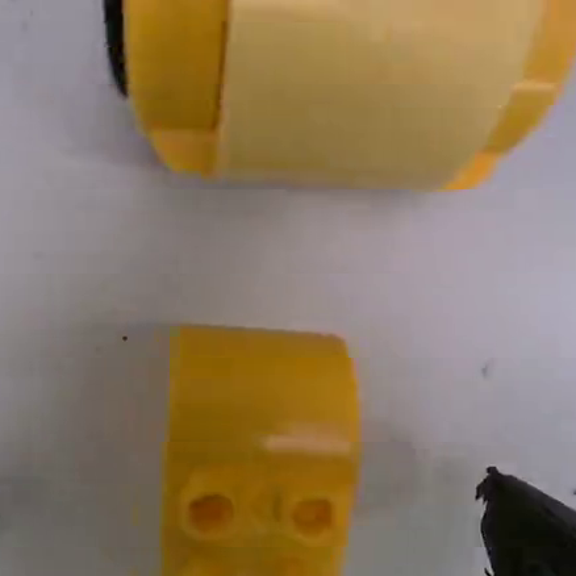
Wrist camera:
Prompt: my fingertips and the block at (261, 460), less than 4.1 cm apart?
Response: Yep

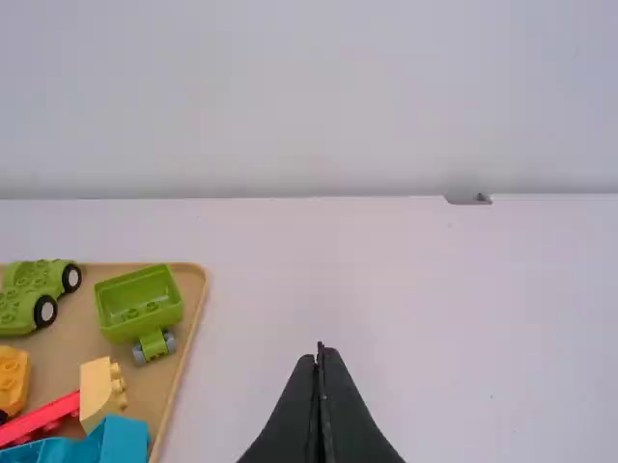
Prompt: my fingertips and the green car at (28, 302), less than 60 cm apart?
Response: Yep

